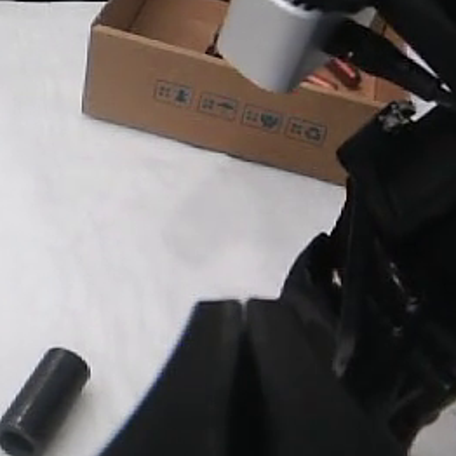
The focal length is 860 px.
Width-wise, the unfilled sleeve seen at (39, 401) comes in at 1.8 cm.
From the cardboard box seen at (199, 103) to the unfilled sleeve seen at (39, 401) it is 16.4 cm.
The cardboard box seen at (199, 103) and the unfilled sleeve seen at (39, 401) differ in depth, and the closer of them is the unfilled sleeve.
